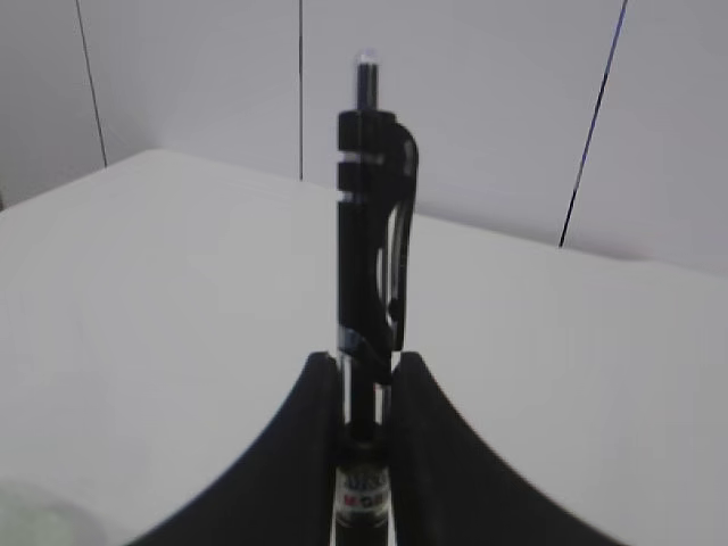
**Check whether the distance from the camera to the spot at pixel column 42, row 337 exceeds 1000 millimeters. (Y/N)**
N.

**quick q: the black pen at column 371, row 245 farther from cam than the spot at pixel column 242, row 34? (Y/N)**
N.

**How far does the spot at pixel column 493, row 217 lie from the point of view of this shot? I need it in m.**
Somewhere near 0.79 meters.

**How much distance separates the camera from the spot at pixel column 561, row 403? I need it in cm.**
Looks like 50 centimeters.

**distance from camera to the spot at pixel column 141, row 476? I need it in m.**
0.41 meters.

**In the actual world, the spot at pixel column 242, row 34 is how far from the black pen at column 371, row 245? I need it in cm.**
It comes to 80 centimeters.

